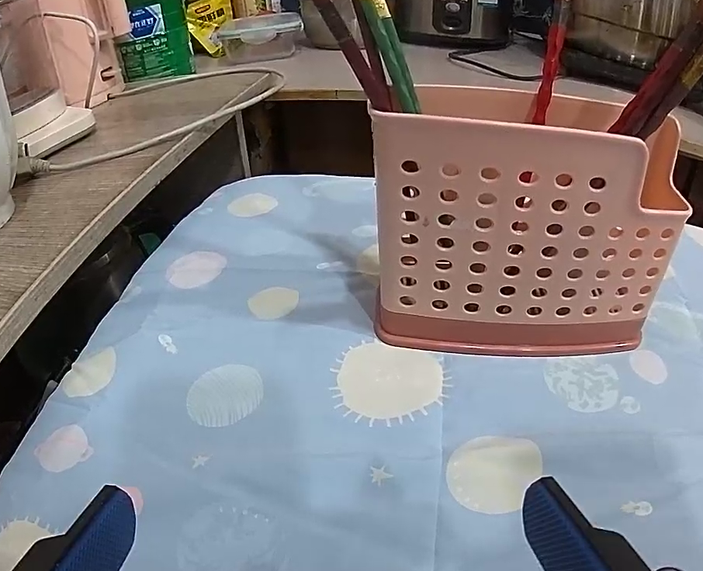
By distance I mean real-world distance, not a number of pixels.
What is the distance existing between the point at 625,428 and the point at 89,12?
0.728 meters

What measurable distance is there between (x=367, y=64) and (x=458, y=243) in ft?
0.339

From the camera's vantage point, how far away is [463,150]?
21.3 cm

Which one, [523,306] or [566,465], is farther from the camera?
[523,306]

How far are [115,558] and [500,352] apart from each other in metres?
0.247

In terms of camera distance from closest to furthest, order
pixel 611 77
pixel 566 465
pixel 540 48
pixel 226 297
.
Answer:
pixel 566 465 → pixel 226 297 → pixel 611 77 → pixel 540 48

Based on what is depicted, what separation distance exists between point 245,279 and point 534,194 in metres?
0.216

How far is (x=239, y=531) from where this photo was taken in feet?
0.661

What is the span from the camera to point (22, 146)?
1.259ft

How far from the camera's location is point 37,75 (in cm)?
47.6

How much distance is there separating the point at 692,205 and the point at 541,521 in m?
0.857

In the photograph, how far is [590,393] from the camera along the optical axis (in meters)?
0.257

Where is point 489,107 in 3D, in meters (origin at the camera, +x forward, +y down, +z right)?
(0.255, -0.104, 0.079)

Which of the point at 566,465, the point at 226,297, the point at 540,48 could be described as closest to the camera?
the point at 566,465

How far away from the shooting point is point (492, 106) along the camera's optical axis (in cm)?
25.5

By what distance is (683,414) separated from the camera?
0.777 feet

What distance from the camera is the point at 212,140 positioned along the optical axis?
603 mm

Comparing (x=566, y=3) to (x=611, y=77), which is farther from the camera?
(x=611, y=77)

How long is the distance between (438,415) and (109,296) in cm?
42.4

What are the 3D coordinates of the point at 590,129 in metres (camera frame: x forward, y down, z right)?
(0.254, -0.098, 0.144)

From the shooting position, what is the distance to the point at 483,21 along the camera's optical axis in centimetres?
77.9

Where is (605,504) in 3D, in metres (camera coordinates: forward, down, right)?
(0.200, 0.107, 0.132)

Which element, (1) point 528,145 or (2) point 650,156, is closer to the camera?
(1) point 528,145
